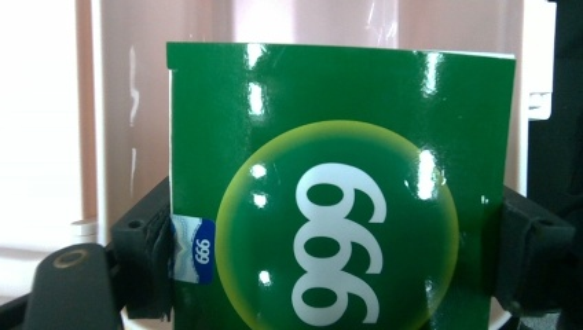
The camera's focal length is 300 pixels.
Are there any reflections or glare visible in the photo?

Yes, bright spots of light reflect off the shiny surfaces in view.

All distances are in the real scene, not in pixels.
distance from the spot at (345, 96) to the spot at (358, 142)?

approximately 1.0 cm

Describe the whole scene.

A shiny green box with a yellow-green ringed circle and white 999-style digits is in the middle, with a small blue and silver sticker near its left edge. Black gripper parts are on either side of it. Behind it is a pale pinkish-white surface, with a bright white area on the left and a dark area on the right.

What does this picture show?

It shows a glossy green box with large white digits between the black fingers of a gripper, in front of a pale pinkish surface.

